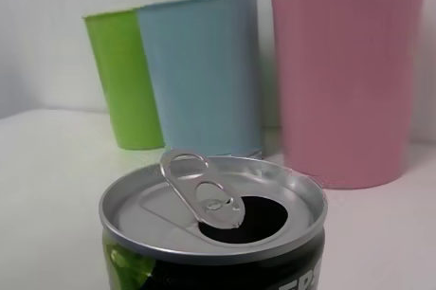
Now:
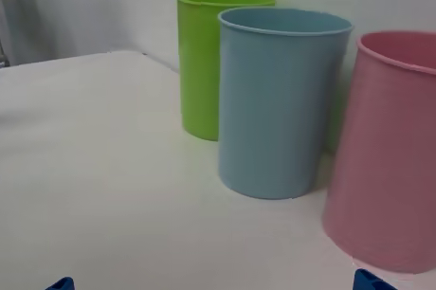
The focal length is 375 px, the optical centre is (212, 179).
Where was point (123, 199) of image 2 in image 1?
[81, 213]
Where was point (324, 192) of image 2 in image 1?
[276, 156]
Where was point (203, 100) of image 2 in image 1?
[134, 111]
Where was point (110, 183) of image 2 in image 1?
[61, 205]
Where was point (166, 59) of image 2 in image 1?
[81, 105]
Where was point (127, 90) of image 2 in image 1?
[50, 138]
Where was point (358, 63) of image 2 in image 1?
[274, 2]
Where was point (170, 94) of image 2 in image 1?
[95, 130]
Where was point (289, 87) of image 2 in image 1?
[218, 51]
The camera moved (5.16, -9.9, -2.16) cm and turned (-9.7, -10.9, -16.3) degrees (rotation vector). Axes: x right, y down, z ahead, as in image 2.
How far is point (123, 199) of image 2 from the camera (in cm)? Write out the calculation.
In image 1: (81, 213)
Lens distortion: small
With the camera's turn undone = (81, 213) rotated by (9.7, 10.9, 16.3) degrees = (160, 123)
Parallax in y = 123 - 199 = -76 px
Pixels from centre = 123 - 179 = -56 px
Depth = (focal length * move down - pixels from centre * move ahead) / parallax = (375 * (-9.9) - (-56) * (-2.16)) / (-76) = (-3712.5 - 120.96) / (-76) = -3833.46 / (-76) = 50.4 cm
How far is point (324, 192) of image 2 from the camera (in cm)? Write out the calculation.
In image 1: (276, 156)
Lens distortion: small
With the camera's turn undone = (276, 156) rotated by (9.7, 10.9, 16.3) degrees = (368, 120)
Parallax in y = 120 - 192 = -72 px
Pixels from centre = 120 - 179 = -59 px
Depth = (focal length * move down - pixels from centre * move ahead) / parallax = (375 * (-9.9) - (-59) * (-2.16)) / (-72) = (-3712.5 - 127.44) / (-72) = -3839.94 / (-72) = 53.3 cm
